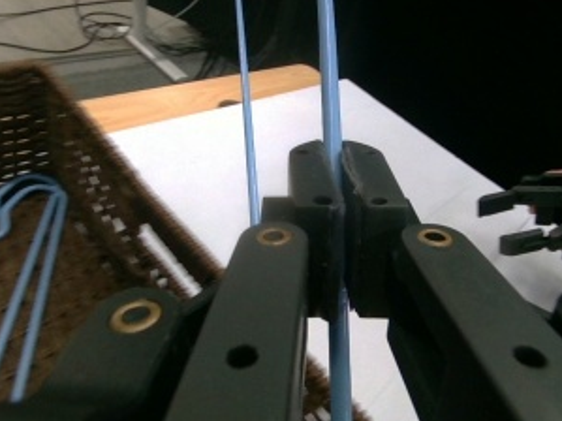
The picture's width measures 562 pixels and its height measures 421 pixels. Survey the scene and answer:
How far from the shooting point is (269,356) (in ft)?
0.173

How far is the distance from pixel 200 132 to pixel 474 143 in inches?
32.45

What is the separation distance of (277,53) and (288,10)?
0.562 feet

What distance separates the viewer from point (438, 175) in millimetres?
596

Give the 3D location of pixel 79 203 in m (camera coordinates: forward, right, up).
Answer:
(0.354, -0.169, 0.006)

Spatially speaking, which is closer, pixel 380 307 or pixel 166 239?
pixel 380 307

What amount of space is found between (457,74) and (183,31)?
160.4 cm

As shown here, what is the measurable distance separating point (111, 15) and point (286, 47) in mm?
1025

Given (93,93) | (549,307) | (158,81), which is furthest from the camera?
(158,81)

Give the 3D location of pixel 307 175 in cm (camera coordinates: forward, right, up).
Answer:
(10.0, 0.7, 0.9)

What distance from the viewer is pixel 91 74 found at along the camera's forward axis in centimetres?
170.2

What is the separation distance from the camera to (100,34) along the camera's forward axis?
192.1cm

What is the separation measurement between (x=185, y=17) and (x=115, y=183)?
200.1 cm

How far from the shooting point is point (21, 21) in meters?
1.833

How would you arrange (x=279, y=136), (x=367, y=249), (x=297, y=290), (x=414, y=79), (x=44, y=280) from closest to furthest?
(x=297, y=290) → (x=367, y=249) → (x=44, y=280) → (x=279, y=136) → (x=414, y=79)

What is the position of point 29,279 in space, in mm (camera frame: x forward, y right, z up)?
(320, -191, -52)

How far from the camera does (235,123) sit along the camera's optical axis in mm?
554

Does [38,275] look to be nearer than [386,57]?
Yes

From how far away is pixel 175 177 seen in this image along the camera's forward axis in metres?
0.449

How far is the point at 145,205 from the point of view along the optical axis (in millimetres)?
273

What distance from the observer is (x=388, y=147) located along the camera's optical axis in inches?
24.25

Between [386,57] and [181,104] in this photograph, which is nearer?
[181,104]

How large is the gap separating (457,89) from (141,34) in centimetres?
148.8
